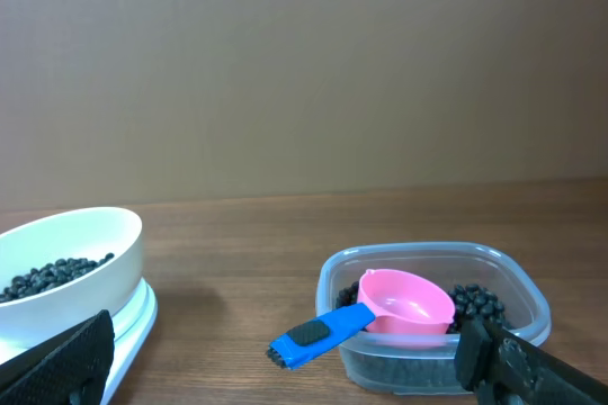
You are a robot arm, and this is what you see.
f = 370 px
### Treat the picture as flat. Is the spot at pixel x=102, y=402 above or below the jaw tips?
In the picture, the spot at pixel x=102, y=402 is below the jaw tips.

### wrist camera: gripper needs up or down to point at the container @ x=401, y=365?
Go down.

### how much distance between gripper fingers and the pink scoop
About 0.235 m from the pink scoop.

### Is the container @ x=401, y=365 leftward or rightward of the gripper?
I'd say right.

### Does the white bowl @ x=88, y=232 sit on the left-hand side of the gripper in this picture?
Yes.

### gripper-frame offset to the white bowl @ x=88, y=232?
You'd move 0.235 m left, 0.133 m down and 0.291 m forward.

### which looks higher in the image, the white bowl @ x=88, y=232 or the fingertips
The white bowl @ x=88, y=232 is higher in the image.

